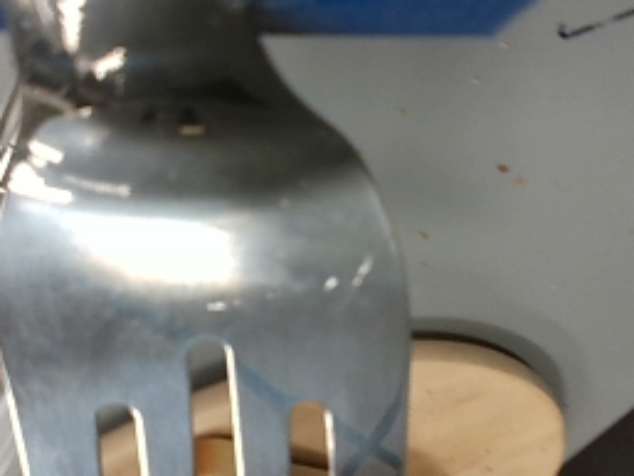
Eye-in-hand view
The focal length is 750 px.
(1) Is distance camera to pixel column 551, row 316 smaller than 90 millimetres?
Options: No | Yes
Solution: No
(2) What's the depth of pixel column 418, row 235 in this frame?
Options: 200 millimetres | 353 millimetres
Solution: 200 millimetres
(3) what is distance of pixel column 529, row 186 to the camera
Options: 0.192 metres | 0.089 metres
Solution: 0.192 metres
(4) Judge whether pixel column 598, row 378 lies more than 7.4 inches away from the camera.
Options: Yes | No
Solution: Yes
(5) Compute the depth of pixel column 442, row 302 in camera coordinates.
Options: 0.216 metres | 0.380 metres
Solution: 0.216 metres
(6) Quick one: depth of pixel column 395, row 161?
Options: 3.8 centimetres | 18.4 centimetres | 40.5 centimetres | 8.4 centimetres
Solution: 18.4 centimetres
